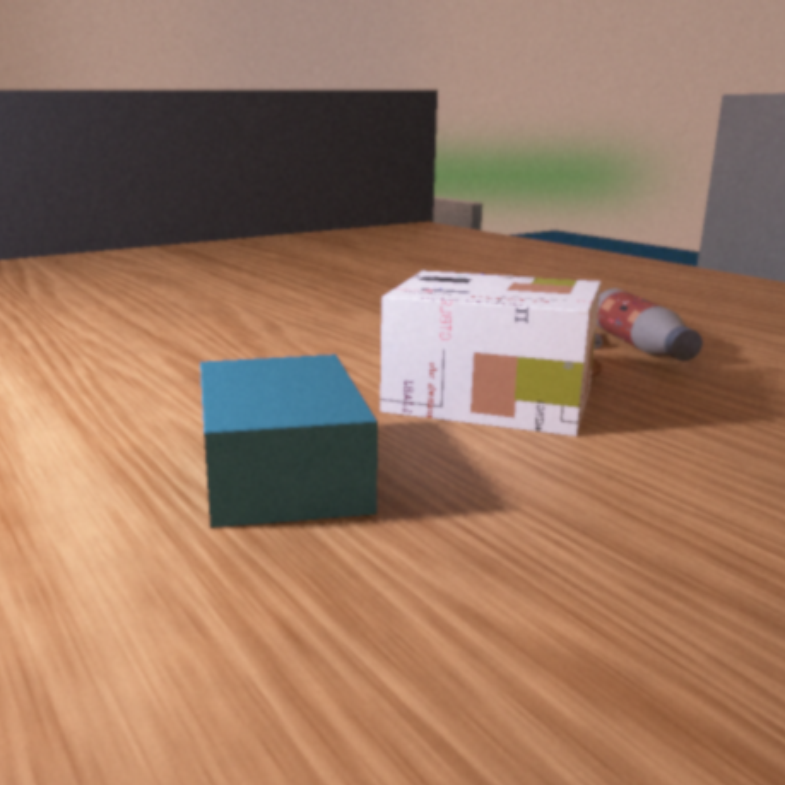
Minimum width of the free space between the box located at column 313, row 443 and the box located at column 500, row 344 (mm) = 53 millimetres
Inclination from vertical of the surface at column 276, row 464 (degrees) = 0 degrees
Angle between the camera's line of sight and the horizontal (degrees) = 19 degrees
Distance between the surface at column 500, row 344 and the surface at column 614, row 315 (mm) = 288 millimetres
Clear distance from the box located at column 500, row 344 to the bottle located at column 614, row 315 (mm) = 105 millimetres
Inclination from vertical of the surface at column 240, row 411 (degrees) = 90 degrees
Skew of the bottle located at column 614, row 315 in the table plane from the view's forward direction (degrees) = 13 degrees
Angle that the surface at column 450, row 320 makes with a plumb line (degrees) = 0 degrees
